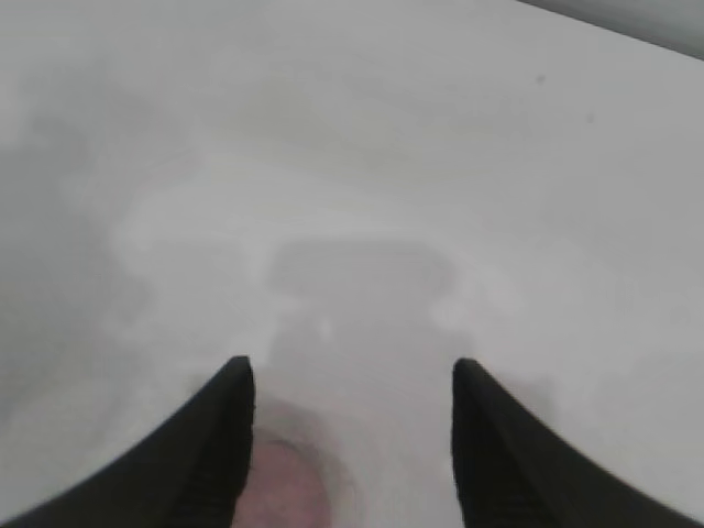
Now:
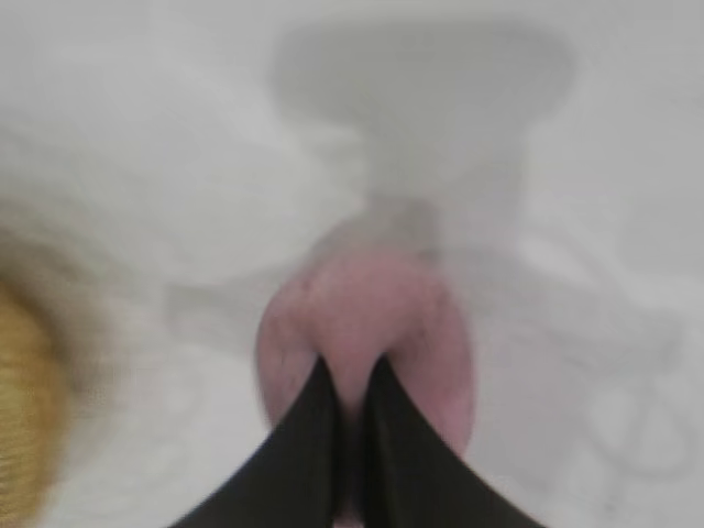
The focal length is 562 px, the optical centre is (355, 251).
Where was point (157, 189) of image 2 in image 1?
[65, 387]
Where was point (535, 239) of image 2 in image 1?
[328, 398]
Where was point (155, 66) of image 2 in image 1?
[70, 303]
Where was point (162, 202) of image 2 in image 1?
[68, 396]
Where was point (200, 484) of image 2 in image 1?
out of view
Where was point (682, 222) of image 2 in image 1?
[416, 380]
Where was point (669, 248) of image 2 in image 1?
[411, 397]
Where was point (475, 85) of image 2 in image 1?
[279, 303]
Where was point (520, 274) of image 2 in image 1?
[322, 424]
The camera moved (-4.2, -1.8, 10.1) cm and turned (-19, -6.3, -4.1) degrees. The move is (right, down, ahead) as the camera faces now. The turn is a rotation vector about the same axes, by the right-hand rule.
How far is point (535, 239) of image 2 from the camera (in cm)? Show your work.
Match in image 1: (328, 398)
Lens distortion: small
Without the rotation = (328, 398) rotated by (19, 6.3, 4.1) degrees = (387, 208)
Parallax in x = 387 − 535 = -148 px
Pixels from centre = 387 − 355 = 32 px
Depth = (focal length × move right − pixels from centre × move ahead) ÷ parallax = (562 × (-4.2) − 32 × 10.1) ÷ (-148) = (-2360.4 − 323.2) ÷ (-148) = -2683.6 ÷ (-148) = 18.1 cm
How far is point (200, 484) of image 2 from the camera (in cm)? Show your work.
Match in image 1: out of view, so can't triangulate
Depth ≈ 22.0 cm
